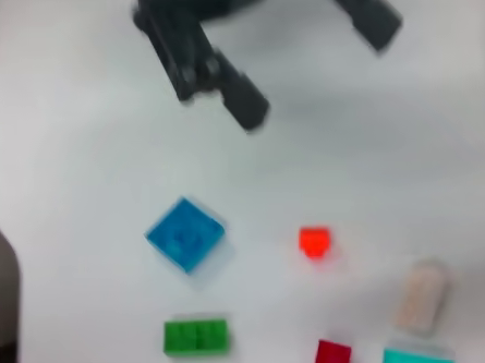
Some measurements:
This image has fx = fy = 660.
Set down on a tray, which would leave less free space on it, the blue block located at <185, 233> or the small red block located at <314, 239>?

The blue block.

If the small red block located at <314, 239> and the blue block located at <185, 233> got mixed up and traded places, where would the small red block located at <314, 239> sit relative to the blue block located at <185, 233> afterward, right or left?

Left.

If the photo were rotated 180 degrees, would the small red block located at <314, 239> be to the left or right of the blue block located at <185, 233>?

Left.

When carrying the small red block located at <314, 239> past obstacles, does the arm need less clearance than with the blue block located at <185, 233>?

Yes.

